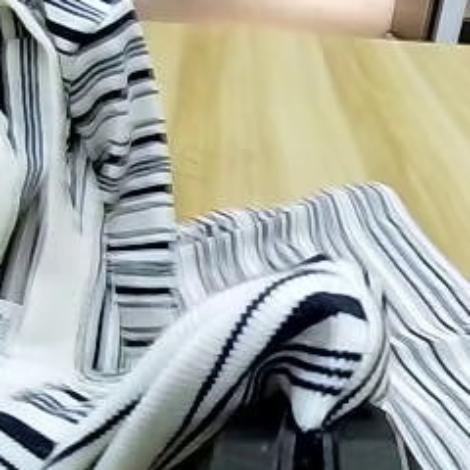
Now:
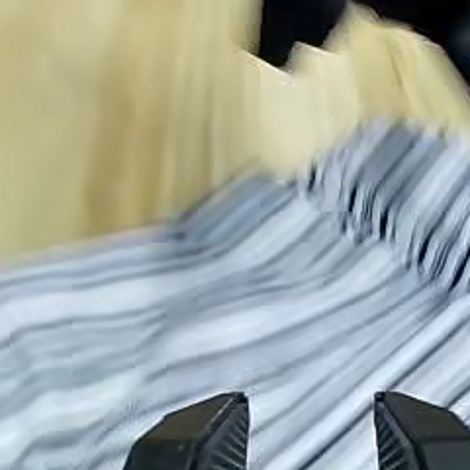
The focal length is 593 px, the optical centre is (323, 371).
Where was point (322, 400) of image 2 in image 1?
hidden
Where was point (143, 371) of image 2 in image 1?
hidden
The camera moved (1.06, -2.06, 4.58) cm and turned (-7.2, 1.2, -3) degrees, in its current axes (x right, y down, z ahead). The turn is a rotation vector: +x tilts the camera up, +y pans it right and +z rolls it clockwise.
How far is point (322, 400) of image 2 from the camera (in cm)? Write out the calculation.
Same point in image 1: hidden, so can't triangulate
Depth by eye ≈ 18.8 cm
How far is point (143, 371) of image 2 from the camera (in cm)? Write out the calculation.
Same point in image 1: hidden, so can't triangulate
Depth by eye ≈ 18.4 cm
